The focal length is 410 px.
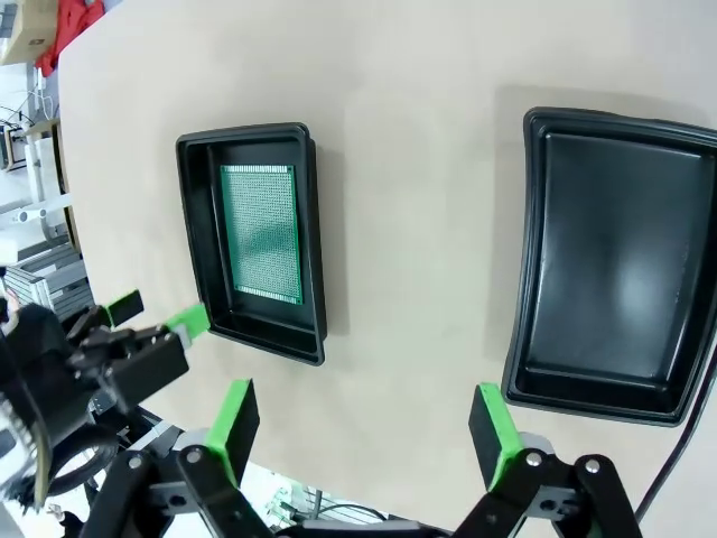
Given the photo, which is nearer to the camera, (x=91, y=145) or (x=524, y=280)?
(x=524, y=280)

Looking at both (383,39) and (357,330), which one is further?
(357,330)

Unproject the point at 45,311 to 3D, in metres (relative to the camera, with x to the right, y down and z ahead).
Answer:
(-0.199, 0.019, 0.201)

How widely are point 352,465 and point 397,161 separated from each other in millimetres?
312

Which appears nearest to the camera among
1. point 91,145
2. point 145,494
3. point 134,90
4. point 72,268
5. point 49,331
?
point 145,494

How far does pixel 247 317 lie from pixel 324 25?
27.0 cm

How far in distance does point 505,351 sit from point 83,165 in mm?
557

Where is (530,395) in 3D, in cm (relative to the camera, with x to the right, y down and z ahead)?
(11.7, 7.7, 24.8)

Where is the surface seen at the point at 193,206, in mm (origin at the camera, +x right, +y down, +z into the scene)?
(-146, -66, 333)

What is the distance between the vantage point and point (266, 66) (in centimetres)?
28.1

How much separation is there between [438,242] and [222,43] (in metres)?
0.248

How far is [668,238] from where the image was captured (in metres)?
0.197

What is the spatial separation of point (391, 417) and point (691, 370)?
0.832ft

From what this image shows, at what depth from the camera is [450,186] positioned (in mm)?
255

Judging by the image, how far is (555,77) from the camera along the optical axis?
19.9 centimetres

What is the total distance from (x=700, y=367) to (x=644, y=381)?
0.051 metres

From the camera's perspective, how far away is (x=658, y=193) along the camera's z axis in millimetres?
192

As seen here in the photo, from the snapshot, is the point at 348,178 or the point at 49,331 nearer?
the point at 49,331

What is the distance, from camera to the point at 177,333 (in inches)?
9.92

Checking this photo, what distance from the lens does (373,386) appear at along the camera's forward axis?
34.6cm

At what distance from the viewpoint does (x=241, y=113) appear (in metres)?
0.307

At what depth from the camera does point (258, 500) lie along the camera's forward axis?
65.0cm

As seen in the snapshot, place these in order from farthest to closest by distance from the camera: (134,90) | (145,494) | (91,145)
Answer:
(91,145) → (134,90) → (145,494)
